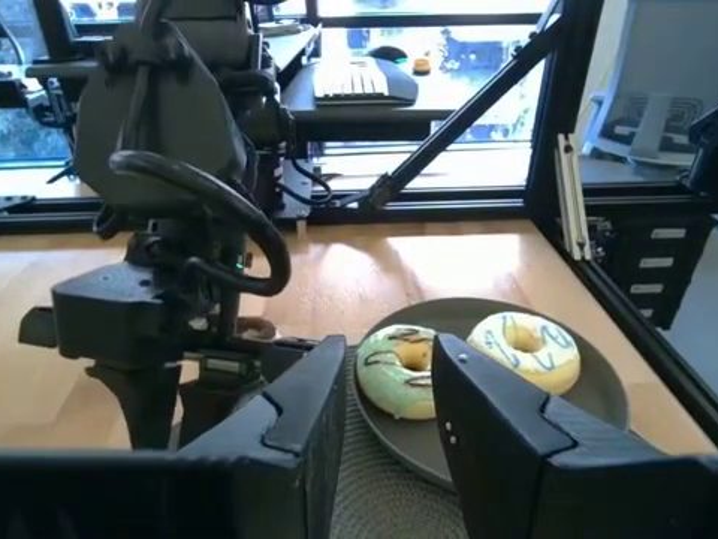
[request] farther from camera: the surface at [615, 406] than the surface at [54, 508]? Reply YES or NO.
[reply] YES
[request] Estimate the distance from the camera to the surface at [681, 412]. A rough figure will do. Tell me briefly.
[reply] Maybe 14 inches.
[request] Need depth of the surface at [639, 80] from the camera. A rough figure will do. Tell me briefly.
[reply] About 87 inches.
